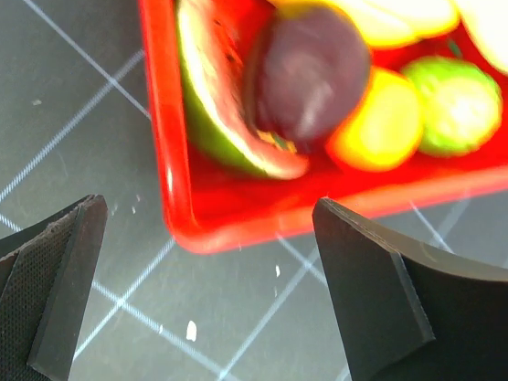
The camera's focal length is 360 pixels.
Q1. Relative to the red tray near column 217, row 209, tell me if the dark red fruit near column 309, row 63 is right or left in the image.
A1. right

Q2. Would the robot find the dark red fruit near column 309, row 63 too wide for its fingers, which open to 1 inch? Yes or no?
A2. yes

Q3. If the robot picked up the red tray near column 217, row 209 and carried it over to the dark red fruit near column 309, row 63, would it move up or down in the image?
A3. up

